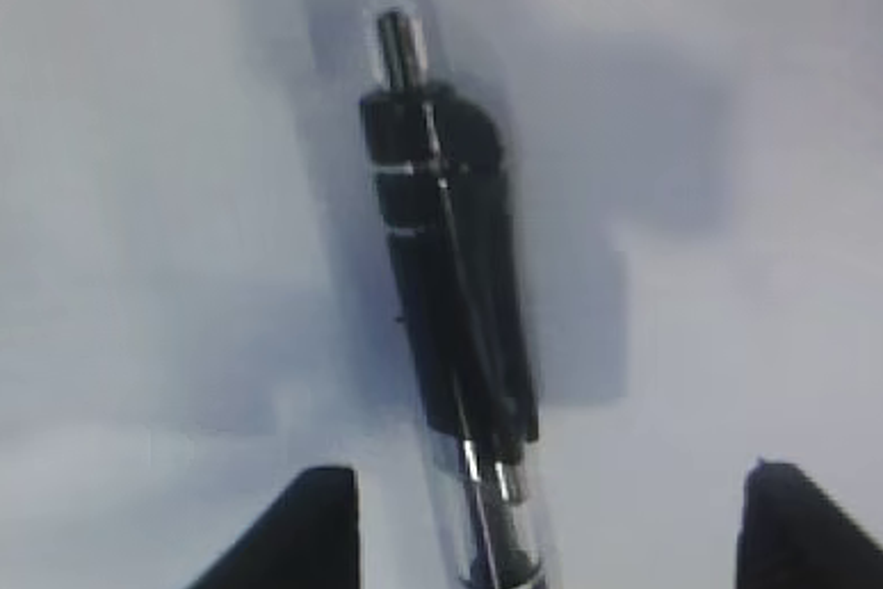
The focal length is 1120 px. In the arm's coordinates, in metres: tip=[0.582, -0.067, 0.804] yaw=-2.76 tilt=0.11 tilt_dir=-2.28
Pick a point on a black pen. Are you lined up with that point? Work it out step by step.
Black pen: at (432, 140)
Where the gripper would land: (529, 442)
Gap right in the picture ≈ -0.012 m
Gap up in the picture ≈ 0.039 m
Picture right, in the arm's axes = (cos(yaw), sin(yaw)) = (cos(-2.76), sin(-2.76)) = (-0.928, -0.372)
Picture up, in the arm's axes = (-sin(yaw), cos(yaw)) = (0.372, -0.928)
Move = gap right × picture right + gap up × picture up = -0.012 × (-0.928, -0.372) + 0.039 × (0.372, -0.928) = (0.026, -0.032) m
New position = tip + move = (0.582, -0.067) + (0.026, -0.032) = (0.608, -0.099) m
Length of the move = √(0.026² + (-0.032)²) = 0.041 m
Lined up (within 0.02 m)? 0.041 ≥ 0.02, so no
